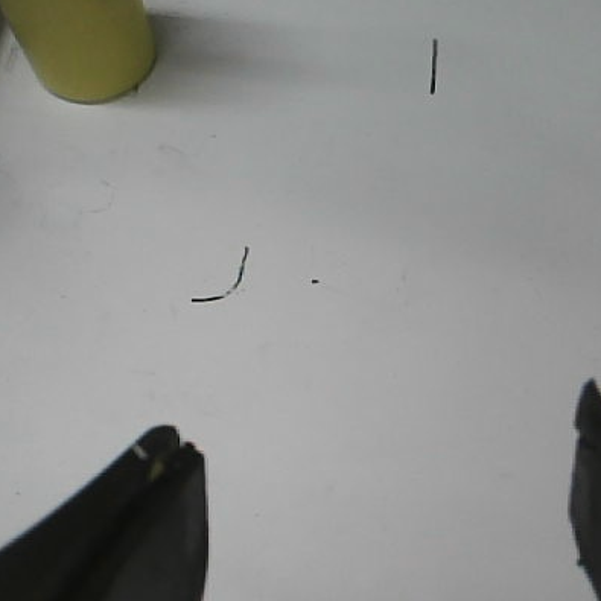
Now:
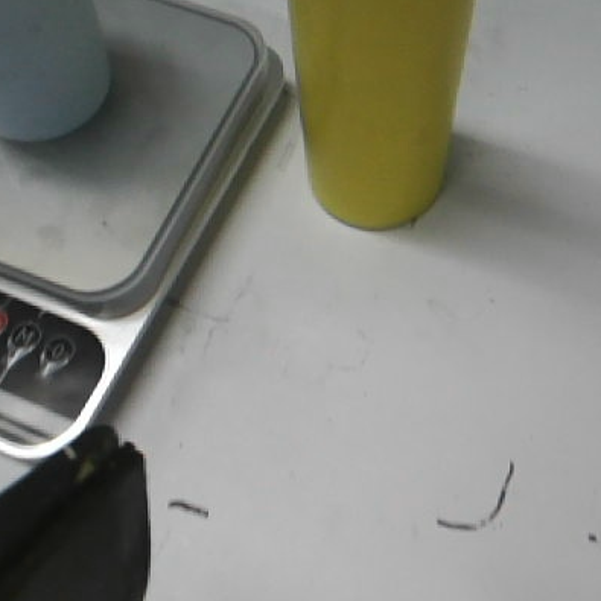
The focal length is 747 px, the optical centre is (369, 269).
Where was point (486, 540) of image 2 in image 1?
[232, 303]
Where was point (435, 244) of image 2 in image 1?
[158, 102]
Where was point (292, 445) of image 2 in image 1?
[59, 276]
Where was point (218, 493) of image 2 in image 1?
[0, 326]
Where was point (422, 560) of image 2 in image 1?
[183, 331]
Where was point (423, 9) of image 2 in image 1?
out of view
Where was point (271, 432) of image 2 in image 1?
[39, 272]
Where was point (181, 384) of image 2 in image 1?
out of view
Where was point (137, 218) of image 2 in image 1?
out of view
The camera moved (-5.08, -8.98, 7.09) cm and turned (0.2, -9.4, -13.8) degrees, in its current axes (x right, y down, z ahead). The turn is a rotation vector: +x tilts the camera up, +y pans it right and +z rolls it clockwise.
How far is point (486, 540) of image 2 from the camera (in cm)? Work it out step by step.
Same point in image 1: (232, 303)
Lens distortion: small
With the camera's turn undone = (232, 303) rotated by (-0.2, 9.4, 13.8) degrees = (351, 286)
Disparity in y = 286 − 540 = -254 px
Pixels from centre = 286 − 269 = 17 px
Depth = (focal length × move down − pixels from centre × move ahead) ÷ disparity = (747 × (-8.98) − 17 × 7.09) ÷ (-254) = (-6708.06 − 120.53) ÷ (-254) = -6828.59 ÷ (-254) = 26.9 cm
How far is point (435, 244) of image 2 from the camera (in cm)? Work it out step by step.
Same point in image 1: (158, 102)
Lens distortion: small
With the camera's turn undone = (158, 102) rotated by (-0.2, 9.4, 13.8) degrees = (328, 79)
Disparity in y = 79 − 244 = -165 px
Pixels from centre = 79 − 269 = -190 px
Depth = (focal length × move down − pixels from centre × move ahead) ÷ disparity = (747 × (-8.98) − (-190) × 7.09) ÷ (-165) = (-6708.06 − (-1347.1)) ÷ (-165) = -5360.96 ÷ (-165) = 32.5 cm
